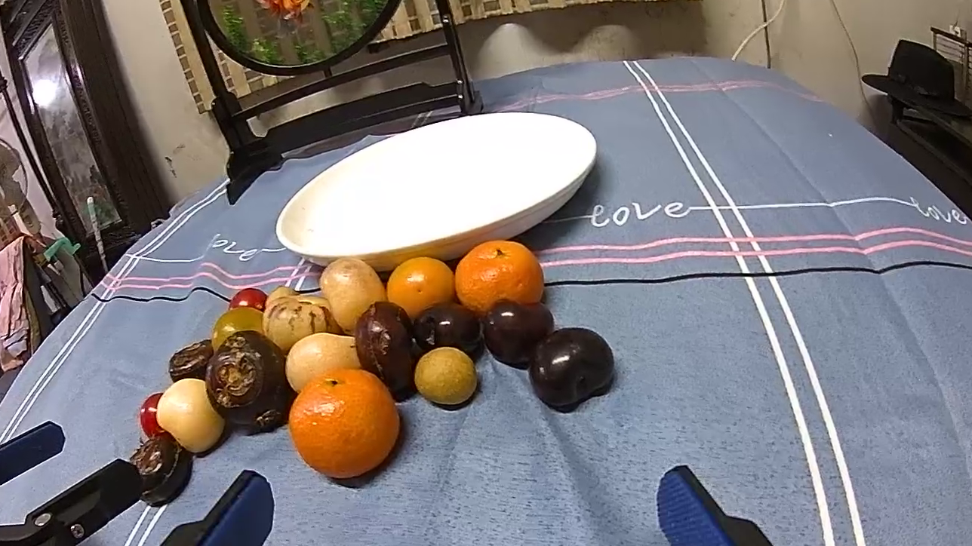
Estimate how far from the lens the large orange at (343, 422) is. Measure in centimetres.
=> 16.9 centimetres
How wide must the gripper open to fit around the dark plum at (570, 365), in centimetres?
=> 3.5 centimetres
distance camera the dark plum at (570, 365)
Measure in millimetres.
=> 178 millimetres
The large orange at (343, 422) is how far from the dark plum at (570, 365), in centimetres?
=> 9.0 centimetres
